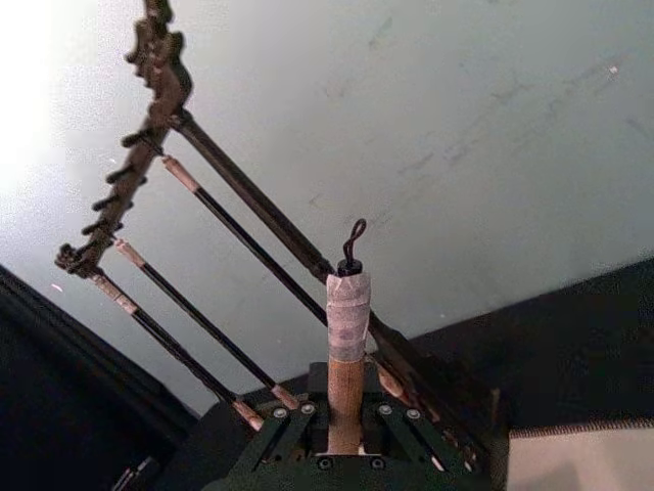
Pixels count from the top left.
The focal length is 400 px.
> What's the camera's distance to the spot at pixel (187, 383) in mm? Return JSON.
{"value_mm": 960}
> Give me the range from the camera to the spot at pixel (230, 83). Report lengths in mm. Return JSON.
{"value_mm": 407}
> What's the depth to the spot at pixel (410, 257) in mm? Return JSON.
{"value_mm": 450}
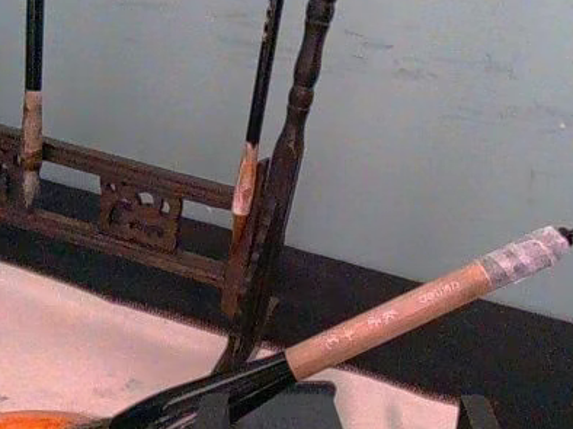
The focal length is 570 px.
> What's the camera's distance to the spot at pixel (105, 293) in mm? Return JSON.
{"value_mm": 384}
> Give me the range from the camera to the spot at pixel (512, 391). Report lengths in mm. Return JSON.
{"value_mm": 362}
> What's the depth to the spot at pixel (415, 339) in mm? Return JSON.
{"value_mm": 397}
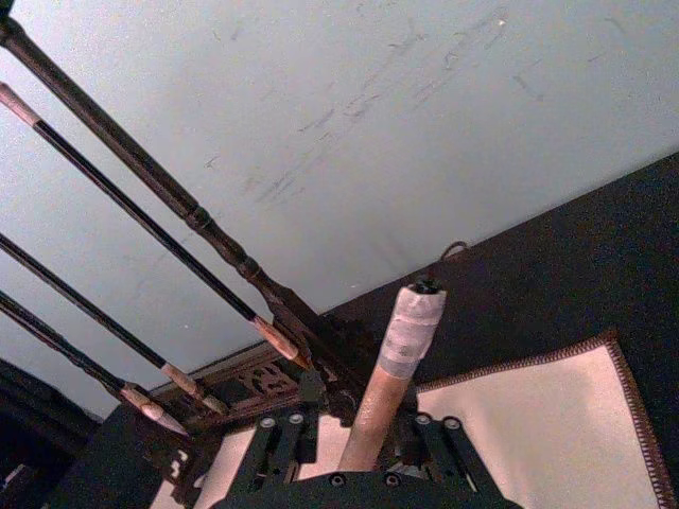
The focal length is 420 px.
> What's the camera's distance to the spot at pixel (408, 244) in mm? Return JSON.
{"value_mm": 432}
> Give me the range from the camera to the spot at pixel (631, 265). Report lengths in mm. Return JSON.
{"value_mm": 267}
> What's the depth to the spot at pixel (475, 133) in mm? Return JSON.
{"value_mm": 343}
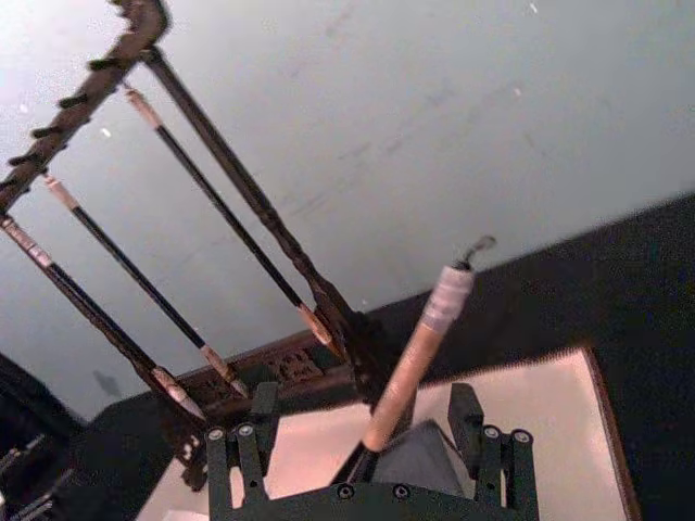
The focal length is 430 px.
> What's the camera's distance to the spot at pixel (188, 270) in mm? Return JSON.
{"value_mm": 610}
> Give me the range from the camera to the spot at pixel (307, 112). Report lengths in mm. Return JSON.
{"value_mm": 432}
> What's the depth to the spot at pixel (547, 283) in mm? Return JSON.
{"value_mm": 391}
